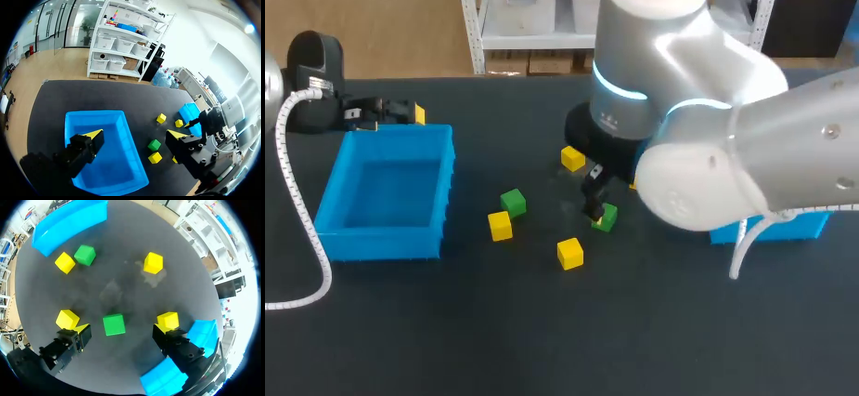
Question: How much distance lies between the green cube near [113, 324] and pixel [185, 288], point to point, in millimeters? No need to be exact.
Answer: 178 mm

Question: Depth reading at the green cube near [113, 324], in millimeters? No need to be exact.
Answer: 120 mm

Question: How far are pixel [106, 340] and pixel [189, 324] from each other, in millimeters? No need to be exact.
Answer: 193 mm

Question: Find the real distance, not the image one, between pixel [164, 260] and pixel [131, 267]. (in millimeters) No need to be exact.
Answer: 82 mm

